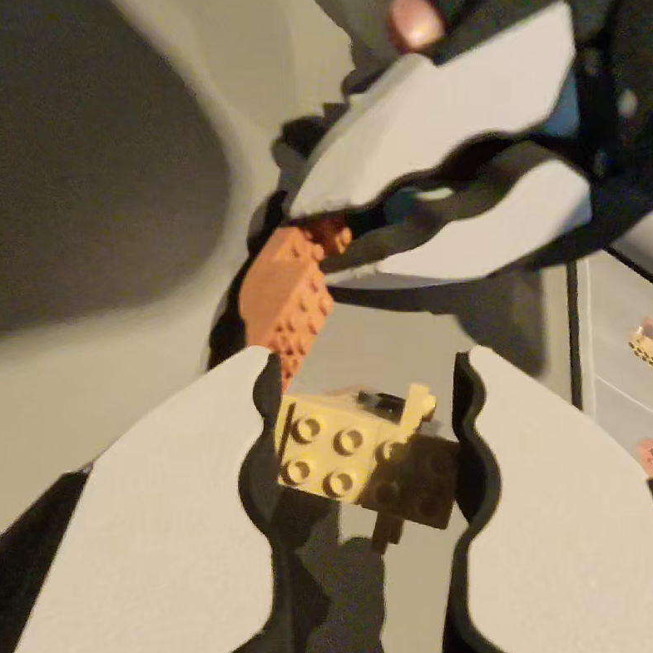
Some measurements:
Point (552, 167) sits 8.1 in from the camera.
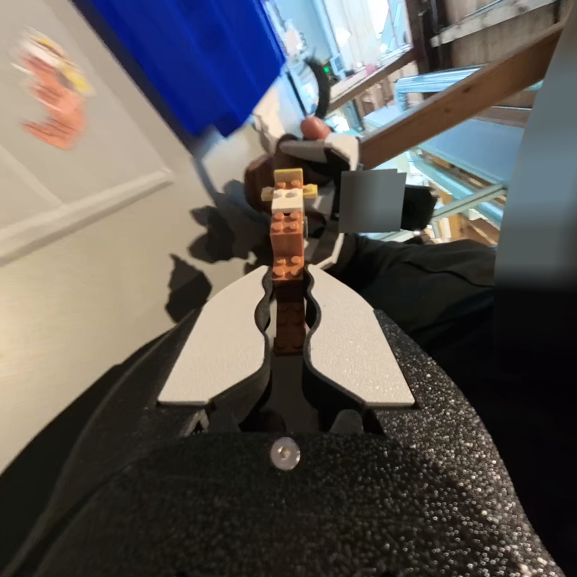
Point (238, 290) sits 4.1 in from the camera.
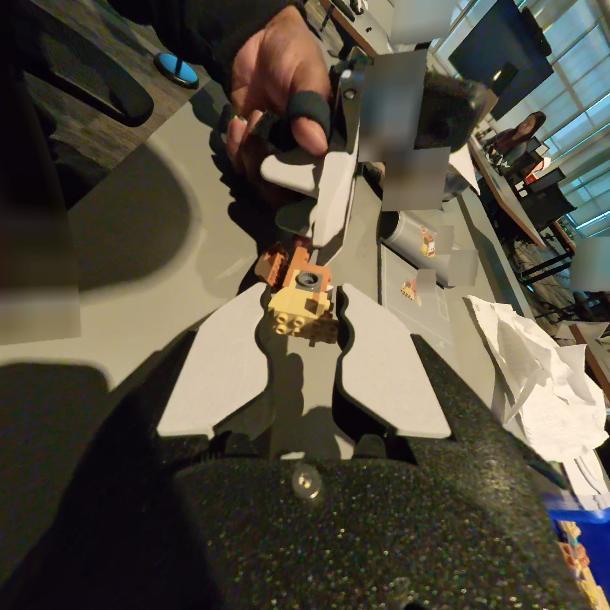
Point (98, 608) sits 1.4 in from the camera.
